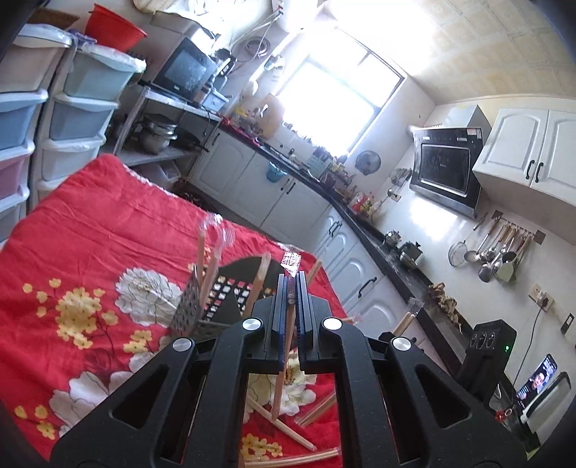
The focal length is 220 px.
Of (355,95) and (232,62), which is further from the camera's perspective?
(355,95)

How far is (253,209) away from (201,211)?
56.63 inches

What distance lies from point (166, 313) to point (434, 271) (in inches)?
58.44

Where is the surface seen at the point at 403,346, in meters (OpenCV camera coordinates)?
(0.040, 0.040, 0.061)

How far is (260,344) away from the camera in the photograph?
70mm

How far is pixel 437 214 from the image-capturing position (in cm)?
143.4

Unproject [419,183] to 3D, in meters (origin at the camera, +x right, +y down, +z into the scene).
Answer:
(1.156, -0.406, 1.664)

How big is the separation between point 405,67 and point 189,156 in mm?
2703

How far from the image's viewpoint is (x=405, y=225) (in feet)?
5.705

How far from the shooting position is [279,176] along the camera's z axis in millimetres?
1829

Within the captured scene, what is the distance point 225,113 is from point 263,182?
851mm

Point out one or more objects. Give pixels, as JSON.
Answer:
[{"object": "red tablecloth", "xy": [89, 223]}, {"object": "window", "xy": [345, 90]}]

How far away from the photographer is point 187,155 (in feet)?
5.014

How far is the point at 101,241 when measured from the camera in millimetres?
274

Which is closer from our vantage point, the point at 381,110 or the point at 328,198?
the point at 328,198

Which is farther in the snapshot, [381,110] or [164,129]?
[381,110]

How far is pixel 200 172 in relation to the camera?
1.884 m

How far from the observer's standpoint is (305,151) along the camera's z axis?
236.0 cm
